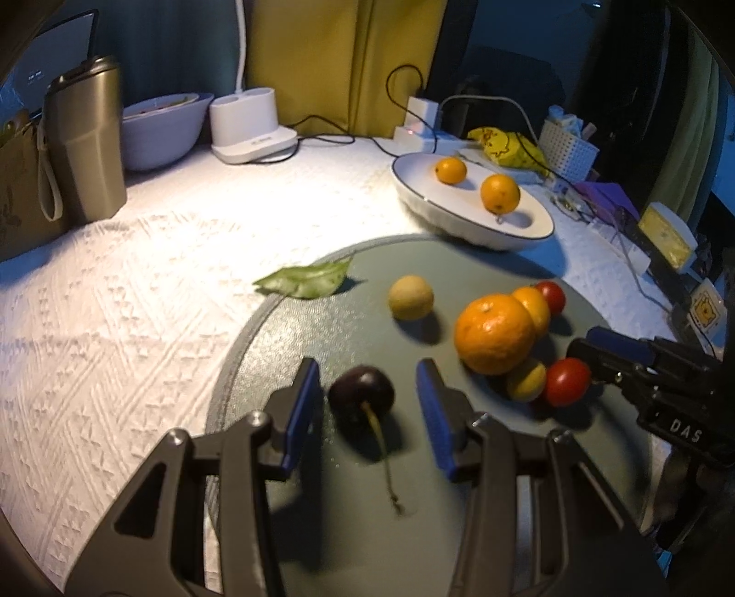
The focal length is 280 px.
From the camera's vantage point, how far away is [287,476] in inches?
2.56

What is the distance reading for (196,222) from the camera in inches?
7.69

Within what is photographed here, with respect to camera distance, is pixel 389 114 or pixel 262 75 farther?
pixel 389 114

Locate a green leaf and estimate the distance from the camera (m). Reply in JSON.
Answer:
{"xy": [305, 280], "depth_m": 0.169}

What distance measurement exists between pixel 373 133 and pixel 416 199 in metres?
0.265

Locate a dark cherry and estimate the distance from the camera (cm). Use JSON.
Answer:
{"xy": [361, 397], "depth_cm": 10.8}

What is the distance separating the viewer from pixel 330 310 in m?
0.160

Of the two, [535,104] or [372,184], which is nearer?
[372,184]

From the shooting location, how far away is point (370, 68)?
1.002 feet

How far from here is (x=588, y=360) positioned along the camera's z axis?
0.129 metres

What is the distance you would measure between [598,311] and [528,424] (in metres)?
0.160

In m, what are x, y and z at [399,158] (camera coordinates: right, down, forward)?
(0.036, -0.145, 0.269)

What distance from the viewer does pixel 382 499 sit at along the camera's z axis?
0.097 m

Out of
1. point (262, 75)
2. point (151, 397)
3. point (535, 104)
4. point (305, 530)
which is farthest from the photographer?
point (535, 104)

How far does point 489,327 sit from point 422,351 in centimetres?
4.1

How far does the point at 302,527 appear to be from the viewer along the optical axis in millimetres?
84

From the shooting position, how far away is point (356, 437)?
0.376 feet

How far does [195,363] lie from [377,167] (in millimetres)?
289

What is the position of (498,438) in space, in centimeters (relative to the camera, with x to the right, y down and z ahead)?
(3.7, 4.0, 6.5)

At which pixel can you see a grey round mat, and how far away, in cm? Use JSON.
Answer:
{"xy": [285, 348], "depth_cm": 13.9}

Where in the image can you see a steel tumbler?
(87, 137)

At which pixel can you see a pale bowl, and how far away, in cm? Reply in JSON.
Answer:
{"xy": [161, 128], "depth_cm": 20.2}
